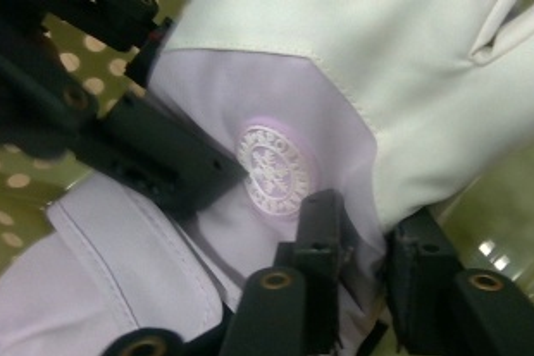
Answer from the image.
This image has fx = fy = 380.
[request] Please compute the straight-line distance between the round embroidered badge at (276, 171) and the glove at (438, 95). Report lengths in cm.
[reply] 4.1 centimeters or so.
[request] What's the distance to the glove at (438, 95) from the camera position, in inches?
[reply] About 3.1 inches from the camera.
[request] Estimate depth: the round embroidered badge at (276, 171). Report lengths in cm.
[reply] That's 9.3 centimeters.
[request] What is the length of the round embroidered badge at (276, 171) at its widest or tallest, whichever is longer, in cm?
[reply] Approximately 2.3 centimeters.
